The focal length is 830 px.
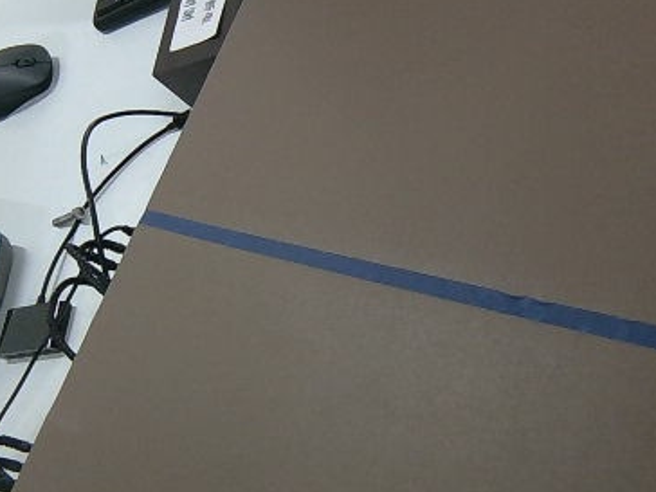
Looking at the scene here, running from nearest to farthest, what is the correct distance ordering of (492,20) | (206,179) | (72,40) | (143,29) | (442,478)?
(442,478) < (492,20) < (206,179) < (143,29) < (72,40)

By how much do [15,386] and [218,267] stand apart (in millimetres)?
320

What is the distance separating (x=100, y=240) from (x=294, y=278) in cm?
21.6

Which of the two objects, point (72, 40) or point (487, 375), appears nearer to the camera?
point (487, 375)

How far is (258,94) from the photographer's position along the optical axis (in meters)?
0.534

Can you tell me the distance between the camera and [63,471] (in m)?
0.484

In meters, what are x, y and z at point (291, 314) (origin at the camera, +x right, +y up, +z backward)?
(-0.020, -0.037, -0.443)

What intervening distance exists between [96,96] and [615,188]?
59.9cm

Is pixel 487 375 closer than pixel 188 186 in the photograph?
Yes

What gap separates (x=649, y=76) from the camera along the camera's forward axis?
0.387 m

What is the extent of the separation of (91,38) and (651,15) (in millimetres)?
641

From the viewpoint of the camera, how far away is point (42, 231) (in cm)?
78.7

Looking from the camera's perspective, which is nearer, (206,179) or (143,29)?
(206,179)

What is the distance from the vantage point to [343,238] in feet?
1.464

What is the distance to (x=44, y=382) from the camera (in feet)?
2.264

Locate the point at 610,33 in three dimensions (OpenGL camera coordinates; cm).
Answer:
(13.9, 10.4, -40.9)

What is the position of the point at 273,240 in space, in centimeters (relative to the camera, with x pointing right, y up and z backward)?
(-3.1, 0.3, -47.3)

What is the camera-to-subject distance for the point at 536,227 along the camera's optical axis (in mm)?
385

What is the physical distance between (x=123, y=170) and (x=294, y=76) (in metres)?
0.290

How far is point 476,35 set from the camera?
0.456m

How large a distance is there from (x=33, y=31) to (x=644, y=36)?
2.484ft

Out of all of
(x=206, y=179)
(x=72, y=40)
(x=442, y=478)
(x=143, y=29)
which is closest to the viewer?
(x=442, y=478)

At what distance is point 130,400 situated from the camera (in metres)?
0.480
